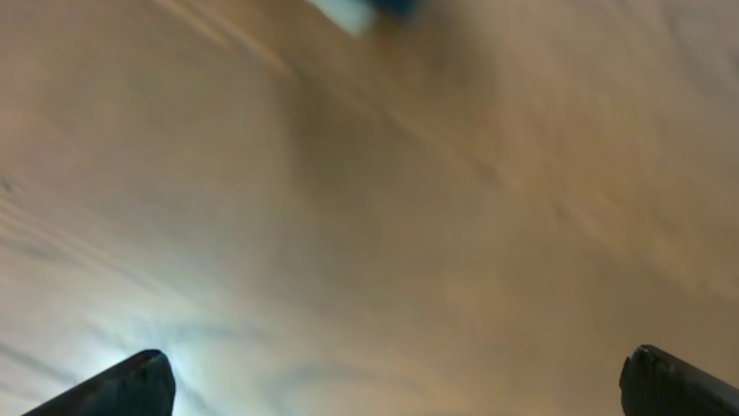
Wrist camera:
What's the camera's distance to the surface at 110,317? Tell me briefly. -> 32.7 cm from the camera.
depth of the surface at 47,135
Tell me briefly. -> Approximately 32.5 cm.
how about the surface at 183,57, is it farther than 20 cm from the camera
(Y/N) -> Y
